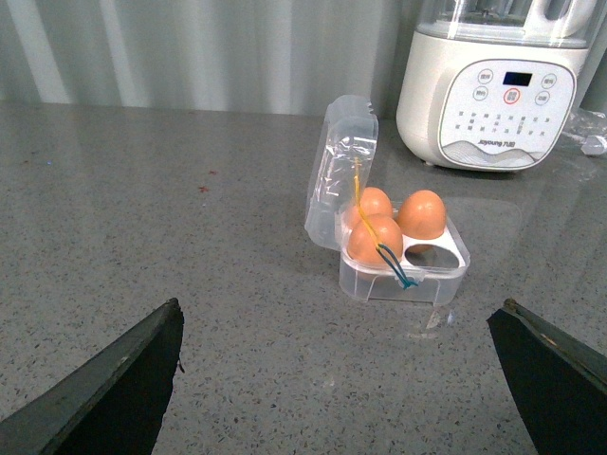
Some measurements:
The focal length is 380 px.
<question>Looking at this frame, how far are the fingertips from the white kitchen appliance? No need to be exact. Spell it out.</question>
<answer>four hundred thirty-nine millimetres</answer>
